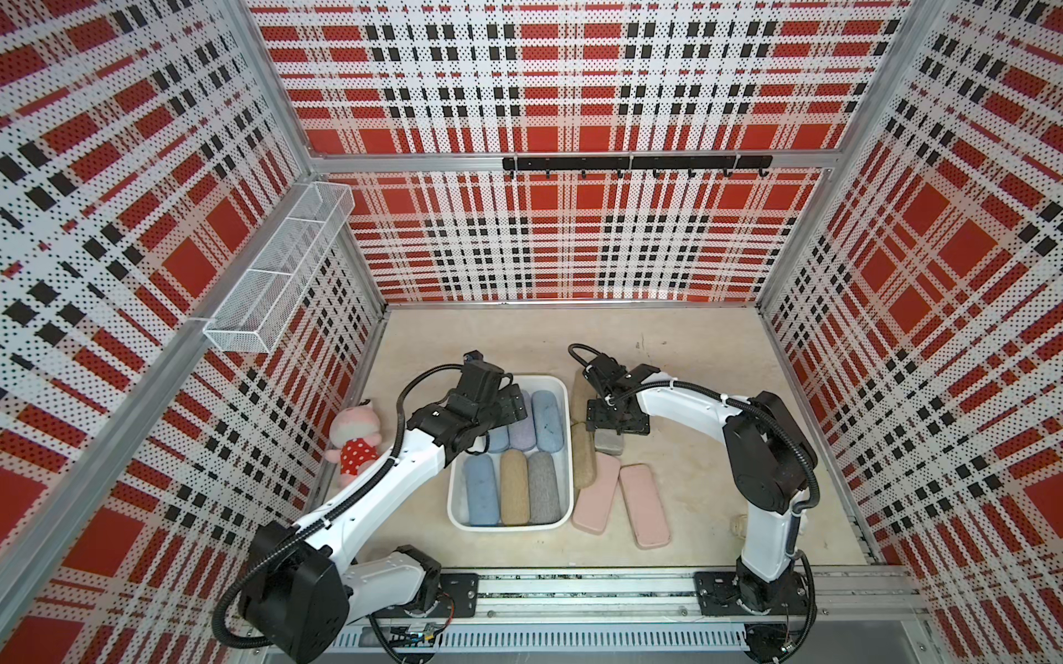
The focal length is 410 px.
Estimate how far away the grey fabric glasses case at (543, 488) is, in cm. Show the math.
Opposite edges: (541, 451), (545, 524)
Physical span ≈ 15.1 cm
Span in pixels = √((545 - 541)² + (524 - 451)²) = 73 px
Depth = focal length × physical span / span in pixels = 410 × 15.1 / 73 = 84.8 cm
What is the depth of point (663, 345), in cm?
114.3
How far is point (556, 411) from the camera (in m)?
0.98
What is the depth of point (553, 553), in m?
0.81
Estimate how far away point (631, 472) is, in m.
0.88
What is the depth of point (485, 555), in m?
0.80
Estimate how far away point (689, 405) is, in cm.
58.8
